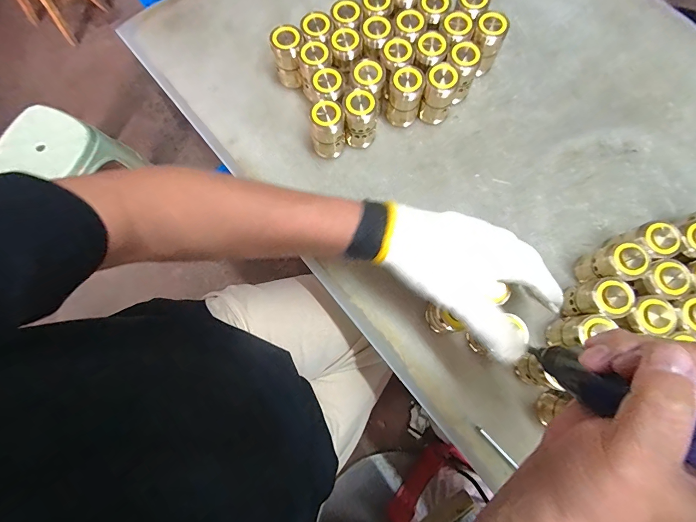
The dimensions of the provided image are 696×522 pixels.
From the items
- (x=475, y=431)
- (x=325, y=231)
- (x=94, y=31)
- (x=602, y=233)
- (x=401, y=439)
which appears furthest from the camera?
(x=94, y=31)

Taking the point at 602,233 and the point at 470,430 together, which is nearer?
the point at 470,430

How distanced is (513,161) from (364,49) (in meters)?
0.22

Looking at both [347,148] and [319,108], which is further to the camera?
[347,148]

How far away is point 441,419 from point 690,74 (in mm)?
525

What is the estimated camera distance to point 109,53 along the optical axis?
4.770 feet

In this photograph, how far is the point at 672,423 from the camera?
152mm

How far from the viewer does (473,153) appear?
439 mm

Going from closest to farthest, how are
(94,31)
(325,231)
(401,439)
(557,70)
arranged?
(325,231) → (557,70) → (401,439) → (94,31)

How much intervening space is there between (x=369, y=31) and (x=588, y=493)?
0.46 metres

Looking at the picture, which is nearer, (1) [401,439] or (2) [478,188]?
(2) [478,188]

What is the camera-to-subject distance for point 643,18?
0.47 m

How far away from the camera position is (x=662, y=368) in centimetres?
16.4

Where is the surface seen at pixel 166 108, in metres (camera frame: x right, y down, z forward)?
(-0.727, -0.609, 1.427)

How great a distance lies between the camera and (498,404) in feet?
1.20

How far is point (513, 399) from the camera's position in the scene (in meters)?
0.37

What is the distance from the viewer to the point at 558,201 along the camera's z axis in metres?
0.42

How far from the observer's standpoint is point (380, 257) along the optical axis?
0.947ft

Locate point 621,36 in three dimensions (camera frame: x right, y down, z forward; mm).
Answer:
(357, -293, 464)

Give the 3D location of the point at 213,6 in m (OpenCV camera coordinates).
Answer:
(-0.189, -0.356, 0.499)

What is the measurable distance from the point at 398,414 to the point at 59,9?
1.93 m

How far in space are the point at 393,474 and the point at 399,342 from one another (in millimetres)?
823

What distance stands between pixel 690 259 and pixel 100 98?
187.7 cm
